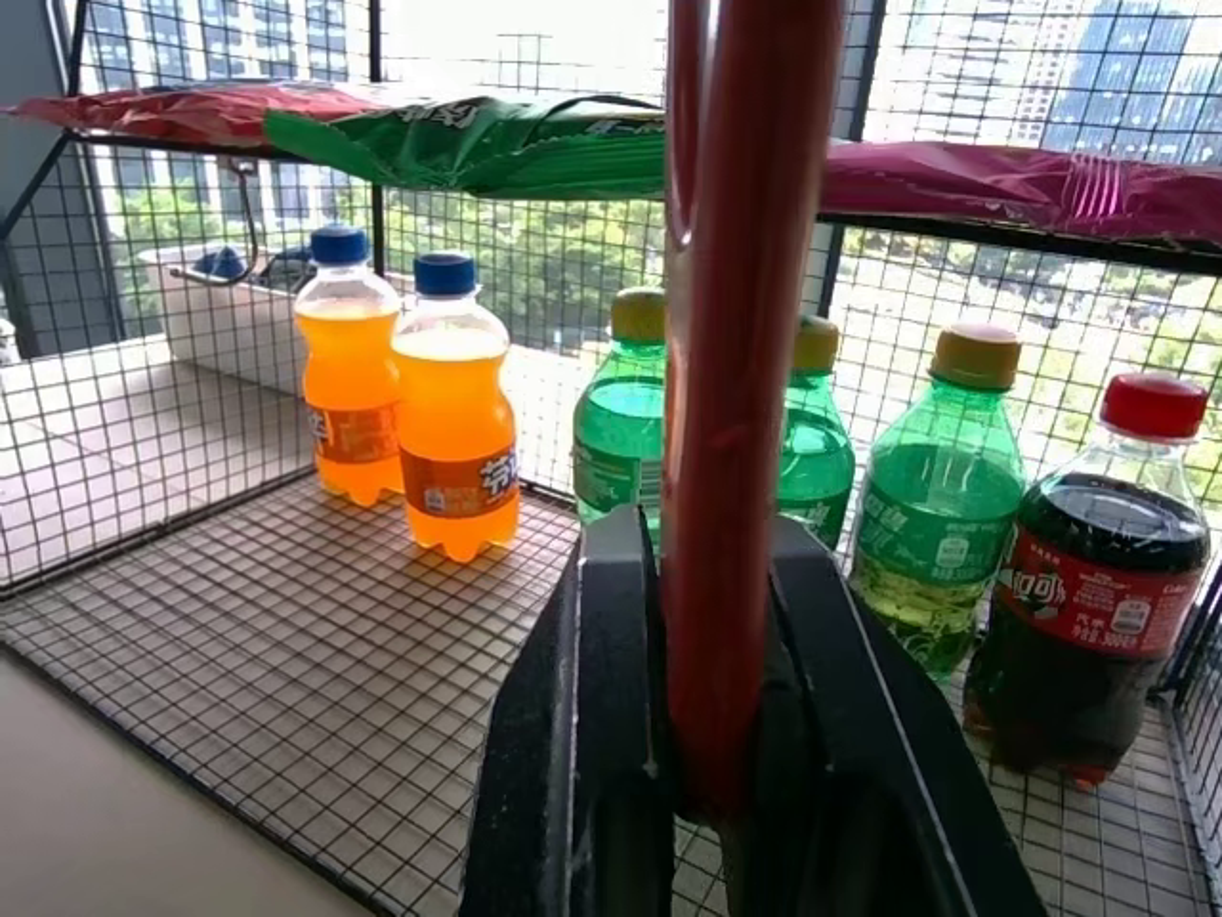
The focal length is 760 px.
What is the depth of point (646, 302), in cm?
31.2
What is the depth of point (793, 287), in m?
0.052
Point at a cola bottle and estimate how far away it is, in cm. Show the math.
Position in the image: (1089, 612)
Endpoints: (1041, 765), (1163, 377)
Apparent size = sqrt((1163 - 1041)^2 + (765 - 377)^2) = 407 px
Actual size: about 15.3 cm
Distance = focal length * actual size / apparent size = 760 * 15.3 / 407 = 28.6 cm
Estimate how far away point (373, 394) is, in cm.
42.9
